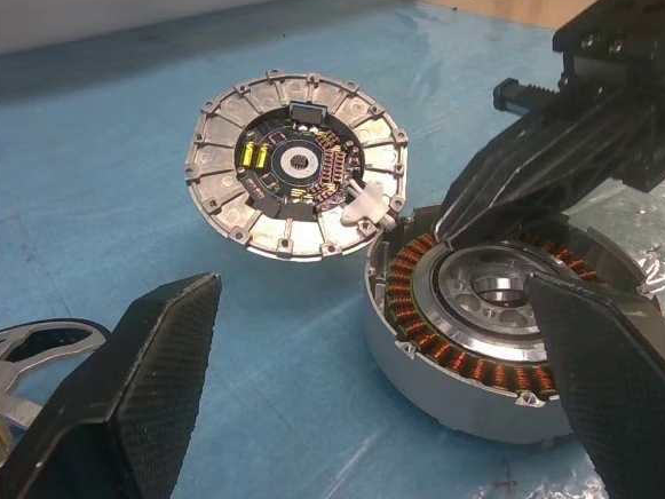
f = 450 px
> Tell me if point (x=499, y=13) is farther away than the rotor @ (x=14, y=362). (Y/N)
Y
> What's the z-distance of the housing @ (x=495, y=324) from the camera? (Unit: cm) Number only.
14.3
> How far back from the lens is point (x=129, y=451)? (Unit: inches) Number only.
2.4
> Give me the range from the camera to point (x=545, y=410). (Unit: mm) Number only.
124
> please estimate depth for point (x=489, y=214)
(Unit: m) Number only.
0.138
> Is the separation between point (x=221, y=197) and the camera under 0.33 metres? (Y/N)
Y
